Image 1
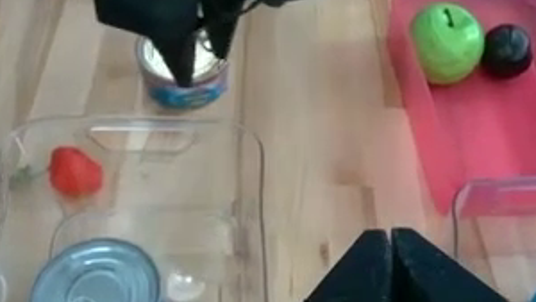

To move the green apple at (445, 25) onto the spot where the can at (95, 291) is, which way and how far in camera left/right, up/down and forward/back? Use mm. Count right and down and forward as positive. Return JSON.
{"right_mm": -270, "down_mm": 223, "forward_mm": -175}
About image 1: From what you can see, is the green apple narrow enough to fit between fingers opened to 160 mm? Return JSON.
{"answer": true}
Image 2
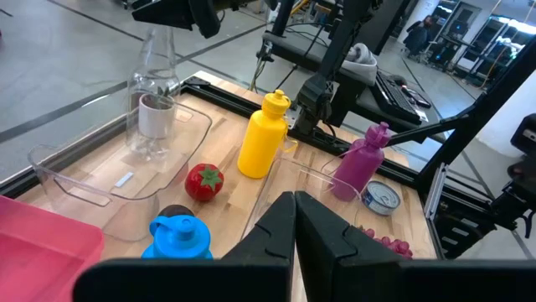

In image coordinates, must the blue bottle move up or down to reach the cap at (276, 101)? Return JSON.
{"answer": "up"}
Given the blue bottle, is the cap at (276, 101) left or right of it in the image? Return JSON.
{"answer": "right"}
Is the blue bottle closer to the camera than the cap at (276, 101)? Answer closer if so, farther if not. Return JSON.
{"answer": "closer"}
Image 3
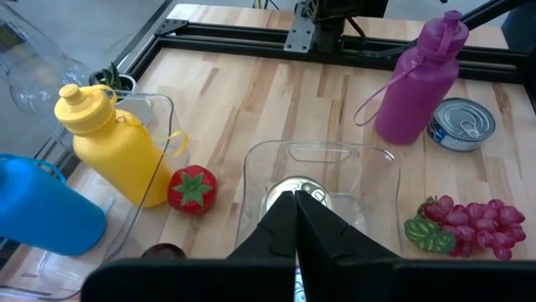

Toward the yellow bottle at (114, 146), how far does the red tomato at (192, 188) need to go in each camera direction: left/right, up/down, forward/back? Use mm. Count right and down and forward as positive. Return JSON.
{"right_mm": -66, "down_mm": -52, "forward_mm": -60}
